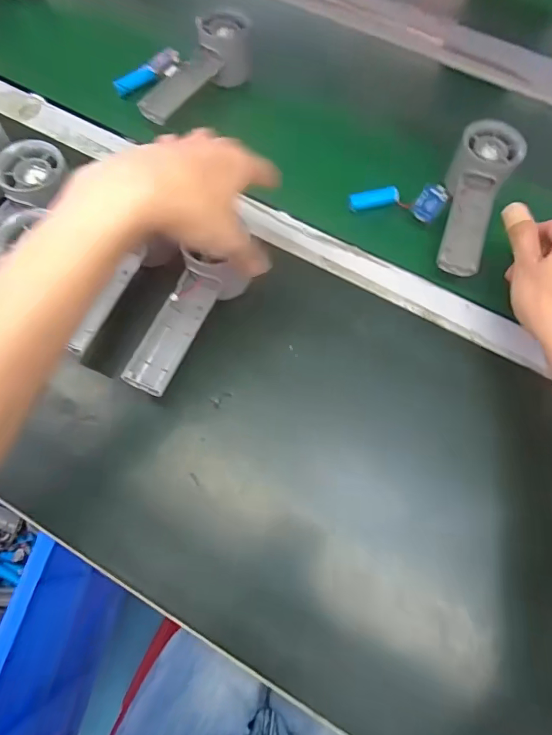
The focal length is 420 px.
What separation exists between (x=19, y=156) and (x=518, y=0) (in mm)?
1073

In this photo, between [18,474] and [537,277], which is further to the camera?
[18,474]

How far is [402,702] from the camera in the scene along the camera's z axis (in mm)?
426

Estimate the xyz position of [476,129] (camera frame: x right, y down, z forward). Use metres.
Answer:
(0.190, -0.227, 0.399)

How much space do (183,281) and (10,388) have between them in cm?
17.1

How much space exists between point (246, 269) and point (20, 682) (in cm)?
46.5

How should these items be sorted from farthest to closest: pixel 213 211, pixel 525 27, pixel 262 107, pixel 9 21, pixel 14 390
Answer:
1. pixel 525 27
2. pixel 9 21
3. pixel 262 107
4. pixel 213 211
5. pixel 14 390

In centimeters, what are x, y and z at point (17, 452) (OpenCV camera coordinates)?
(-21.2, 6.9, 34.9)

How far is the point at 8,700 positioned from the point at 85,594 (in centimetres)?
12.6

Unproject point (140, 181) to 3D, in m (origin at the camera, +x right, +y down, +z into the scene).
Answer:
(-0.069, -0.096, 0.217)

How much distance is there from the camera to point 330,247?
1.322 feet

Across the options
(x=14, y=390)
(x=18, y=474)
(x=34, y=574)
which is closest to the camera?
(x=14, y=390)

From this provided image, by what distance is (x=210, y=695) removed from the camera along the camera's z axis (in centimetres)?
39.9

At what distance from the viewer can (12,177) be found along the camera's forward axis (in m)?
0.37

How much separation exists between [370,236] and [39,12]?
53.4cm

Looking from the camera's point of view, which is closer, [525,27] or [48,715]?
[48,715]

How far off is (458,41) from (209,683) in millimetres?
779

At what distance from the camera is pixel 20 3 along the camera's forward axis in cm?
55.1

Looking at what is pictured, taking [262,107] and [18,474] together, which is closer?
[18,474]

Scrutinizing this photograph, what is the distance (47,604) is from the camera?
0.45 meters

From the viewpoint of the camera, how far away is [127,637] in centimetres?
69.5

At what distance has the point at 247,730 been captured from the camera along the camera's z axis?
39.4cm

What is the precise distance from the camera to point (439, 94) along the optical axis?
851mm
